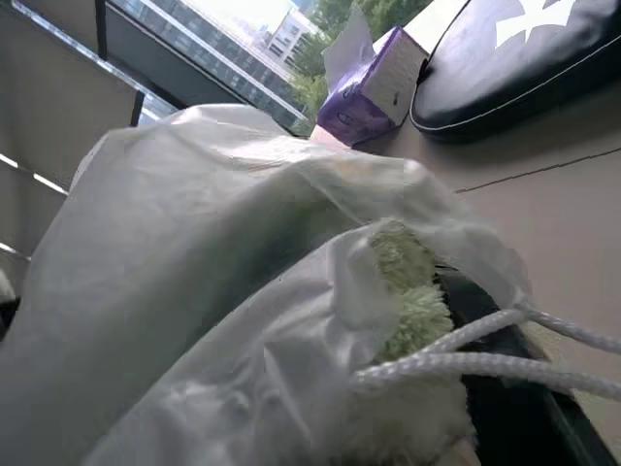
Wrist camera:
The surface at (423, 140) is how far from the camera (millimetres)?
352
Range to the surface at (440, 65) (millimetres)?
367
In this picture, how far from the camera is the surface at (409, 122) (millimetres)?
392
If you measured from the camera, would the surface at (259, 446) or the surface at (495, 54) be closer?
surface at (259, 446)
